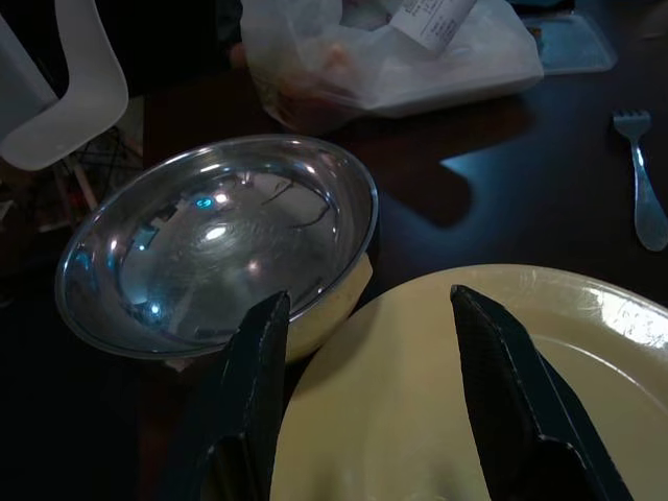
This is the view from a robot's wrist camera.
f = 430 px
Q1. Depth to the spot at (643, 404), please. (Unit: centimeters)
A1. roughly 19.0 cm

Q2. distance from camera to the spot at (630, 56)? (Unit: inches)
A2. roughly 16.8 in

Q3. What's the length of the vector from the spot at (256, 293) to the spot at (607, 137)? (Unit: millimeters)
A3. roughly 306 mm

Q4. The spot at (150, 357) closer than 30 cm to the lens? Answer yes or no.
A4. yes

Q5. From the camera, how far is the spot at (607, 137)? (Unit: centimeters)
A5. roughly 34.1 cm

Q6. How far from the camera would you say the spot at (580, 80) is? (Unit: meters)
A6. roughly 0.409 m

